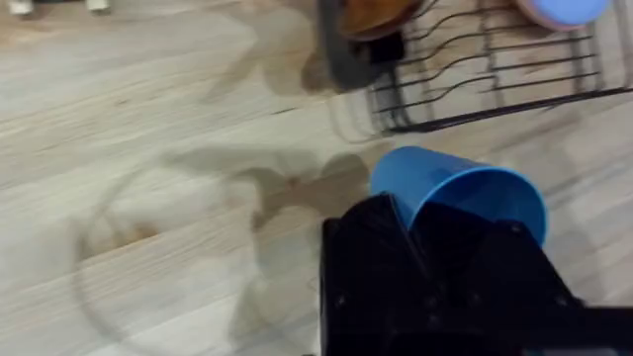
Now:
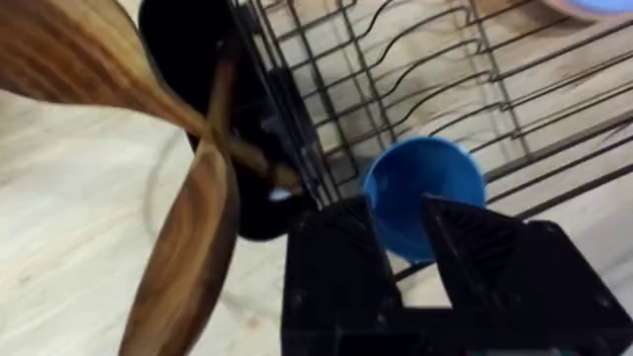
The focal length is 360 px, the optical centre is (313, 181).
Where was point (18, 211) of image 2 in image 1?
[131, 46]
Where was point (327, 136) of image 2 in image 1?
hidden
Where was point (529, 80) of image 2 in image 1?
[505, 58]
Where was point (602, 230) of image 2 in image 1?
[537, 170]
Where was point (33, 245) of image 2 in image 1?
[136, 77]
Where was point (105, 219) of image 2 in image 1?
[200, 71]
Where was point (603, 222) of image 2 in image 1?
[538, 165]
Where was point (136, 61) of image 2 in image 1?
out of view
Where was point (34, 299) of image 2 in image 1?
[125, 120]
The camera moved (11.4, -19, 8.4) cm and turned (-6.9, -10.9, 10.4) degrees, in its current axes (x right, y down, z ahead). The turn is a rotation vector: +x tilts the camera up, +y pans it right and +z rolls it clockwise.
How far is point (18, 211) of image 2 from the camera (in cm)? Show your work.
In image 1: (131, 46)
Lens distortion: small
Corrected for the turn = (131, 46) rotated by (6.9, 10.9, -10.4) degrees = (180, 36)
Shift in y = 36 − 211 = -175 px
Pixels from centre = 36 − 181 = -145 px
Depth = (focal length × move down − pixels from centre × move ahead) / shift = (360 × (-19) − (-145) × 8.4) / (-175) = (-6840 − (-1218)) / (-175) = -5622 / (-175) = 32.1 cm
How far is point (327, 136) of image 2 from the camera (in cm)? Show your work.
In image 1: hidden, so can't triangulate
Depth ≈ 33.2 cm
